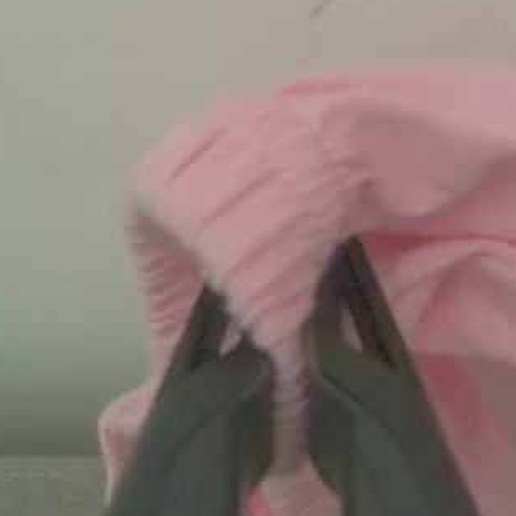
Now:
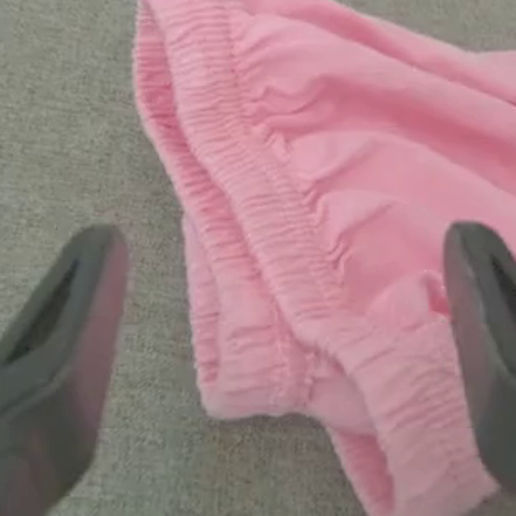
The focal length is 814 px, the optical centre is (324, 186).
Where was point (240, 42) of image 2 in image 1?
out of view
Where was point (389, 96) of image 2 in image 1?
out of view
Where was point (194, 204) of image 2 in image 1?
out of view
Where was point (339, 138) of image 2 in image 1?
out of view
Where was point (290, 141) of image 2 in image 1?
out of view
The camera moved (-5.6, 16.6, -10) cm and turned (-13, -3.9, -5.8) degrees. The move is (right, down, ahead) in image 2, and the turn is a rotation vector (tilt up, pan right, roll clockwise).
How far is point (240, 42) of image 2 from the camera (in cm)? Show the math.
In image 1: out of view, so can't triangulate
Depth ≈ 20.3 cm
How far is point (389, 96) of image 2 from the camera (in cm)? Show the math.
In image 1: out of view, so can't triangulate
Depth ≈ 21.0 cm
